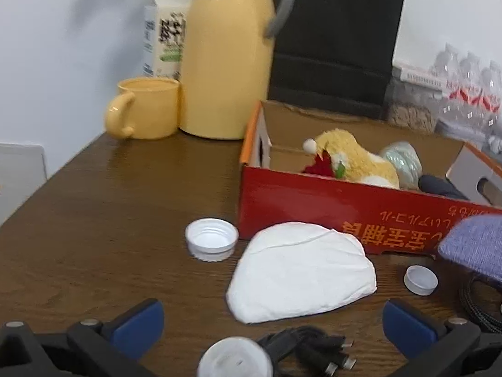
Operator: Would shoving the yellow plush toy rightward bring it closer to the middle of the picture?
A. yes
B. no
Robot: B. no
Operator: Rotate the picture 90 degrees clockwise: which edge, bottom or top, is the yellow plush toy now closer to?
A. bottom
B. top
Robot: A. bottom
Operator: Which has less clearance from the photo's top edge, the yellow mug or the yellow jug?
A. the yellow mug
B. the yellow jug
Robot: B. the yellow jug
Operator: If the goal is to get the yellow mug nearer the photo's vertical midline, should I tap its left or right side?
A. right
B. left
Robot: B. left
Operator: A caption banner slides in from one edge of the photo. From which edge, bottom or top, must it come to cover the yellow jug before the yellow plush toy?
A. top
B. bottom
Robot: A. top
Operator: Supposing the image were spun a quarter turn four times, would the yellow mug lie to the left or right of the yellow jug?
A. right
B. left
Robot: B. left
